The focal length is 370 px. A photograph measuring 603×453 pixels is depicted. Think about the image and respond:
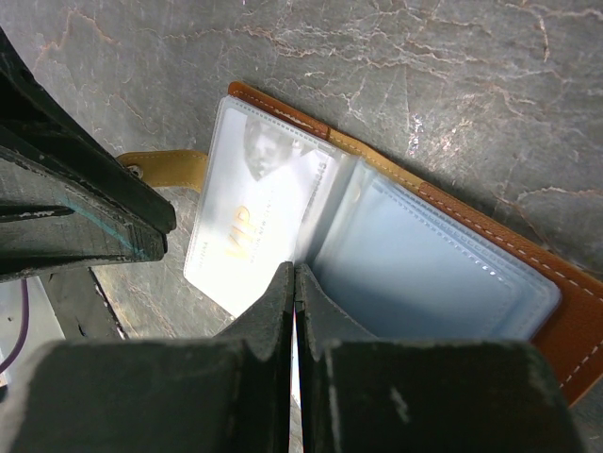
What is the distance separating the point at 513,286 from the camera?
0.097 metres

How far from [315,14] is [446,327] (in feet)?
0.385

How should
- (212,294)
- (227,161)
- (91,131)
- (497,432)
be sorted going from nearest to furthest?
(497,432), (227,161), (212,294), (91,131)

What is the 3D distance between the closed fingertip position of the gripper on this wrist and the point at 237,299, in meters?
0.038

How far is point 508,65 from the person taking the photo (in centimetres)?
9.7

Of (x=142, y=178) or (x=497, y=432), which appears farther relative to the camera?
(x=142, y=178)

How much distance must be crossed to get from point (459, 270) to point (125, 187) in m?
0.133

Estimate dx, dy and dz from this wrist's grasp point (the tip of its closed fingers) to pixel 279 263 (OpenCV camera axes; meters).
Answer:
(-0.006, -0.003, 0.004)

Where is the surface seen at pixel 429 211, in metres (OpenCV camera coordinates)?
(0.039, -0.005, 0.110)

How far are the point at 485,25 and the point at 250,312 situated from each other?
0.327 feet

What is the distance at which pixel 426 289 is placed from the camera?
112mm

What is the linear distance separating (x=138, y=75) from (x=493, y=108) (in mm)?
205

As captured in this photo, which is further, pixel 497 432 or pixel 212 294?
pixel 212 294

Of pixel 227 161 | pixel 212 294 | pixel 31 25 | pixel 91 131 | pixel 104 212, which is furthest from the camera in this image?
pixel 31 25

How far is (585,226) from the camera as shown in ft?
0.299

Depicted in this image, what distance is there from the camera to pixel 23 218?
129mm

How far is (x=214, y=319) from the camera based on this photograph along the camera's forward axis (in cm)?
20.5

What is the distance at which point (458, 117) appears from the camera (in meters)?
0.107

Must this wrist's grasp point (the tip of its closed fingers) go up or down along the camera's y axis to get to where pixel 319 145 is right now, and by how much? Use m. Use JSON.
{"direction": "up", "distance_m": 0.047}

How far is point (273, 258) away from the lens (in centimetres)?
15.4

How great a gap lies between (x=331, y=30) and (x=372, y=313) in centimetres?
10.1

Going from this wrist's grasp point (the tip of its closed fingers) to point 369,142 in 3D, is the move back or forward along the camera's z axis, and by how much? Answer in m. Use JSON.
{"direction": "back", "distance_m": 0.022}

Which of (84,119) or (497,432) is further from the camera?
(84,119)

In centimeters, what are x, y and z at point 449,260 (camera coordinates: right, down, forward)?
(4.3, 1.0, 10.7)

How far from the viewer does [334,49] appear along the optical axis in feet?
0.432

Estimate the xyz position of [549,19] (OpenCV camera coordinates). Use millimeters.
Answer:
(62, -51, 90)

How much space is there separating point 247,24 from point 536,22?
0.366 feet
